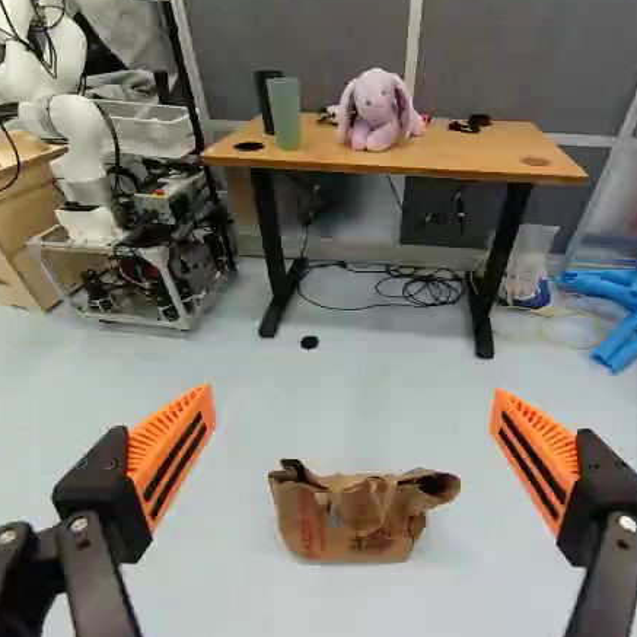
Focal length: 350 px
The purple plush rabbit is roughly 0.241 m across.
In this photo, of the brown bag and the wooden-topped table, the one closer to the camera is the brown bag.
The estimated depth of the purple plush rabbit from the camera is 0.971 m.
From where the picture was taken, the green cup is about 0.959 m away.
